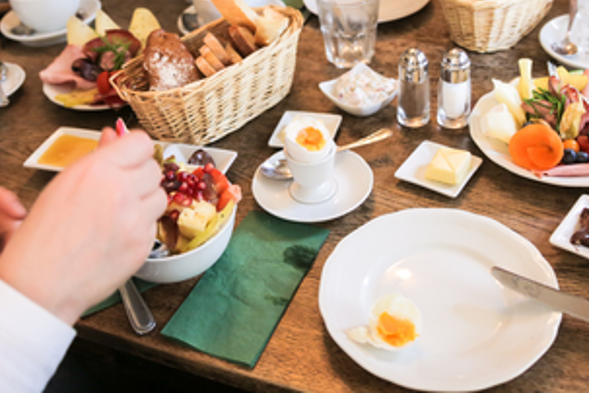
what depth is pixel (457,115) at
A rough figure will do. 77 cm
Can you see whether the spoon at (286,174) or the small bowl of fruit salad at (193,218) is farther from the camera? the spoon
